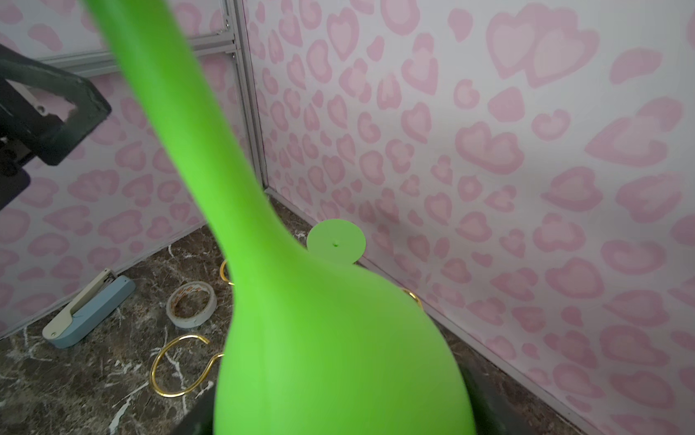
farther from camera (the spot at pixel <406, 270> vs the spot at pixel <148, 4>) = the spot at pixel <406, 270>
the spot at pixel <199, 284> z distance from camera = 62.7 centimetres
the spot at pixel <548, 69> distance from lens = 34.1 centimetres
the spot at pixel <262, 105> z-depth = 74.8 centimetres
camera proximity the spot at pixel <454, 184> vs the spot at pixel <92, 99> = the spot at pixel <92, 99>
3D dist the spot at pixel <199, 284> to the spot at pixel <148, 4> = 68.6 centimetres
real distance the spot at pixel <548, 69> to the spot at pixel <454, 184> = 19.5 centimetres
